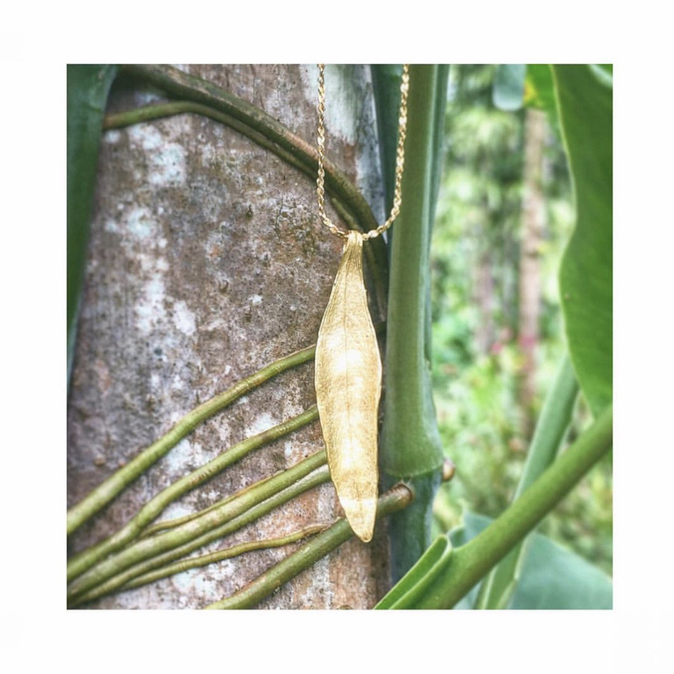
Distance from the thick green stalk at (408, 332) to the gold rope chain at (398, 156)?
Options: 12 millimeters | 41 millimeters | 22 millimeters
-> 41 millimeters
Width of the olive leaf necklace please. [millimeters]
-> 14 millimeters
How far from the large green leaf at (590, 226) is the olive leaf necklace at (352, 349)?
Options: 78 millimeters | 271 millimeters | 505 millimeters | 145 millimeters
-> 78 millimeters
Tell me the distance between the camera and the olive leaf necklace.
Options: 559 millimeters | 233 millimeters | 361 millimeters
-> 233 millimeters
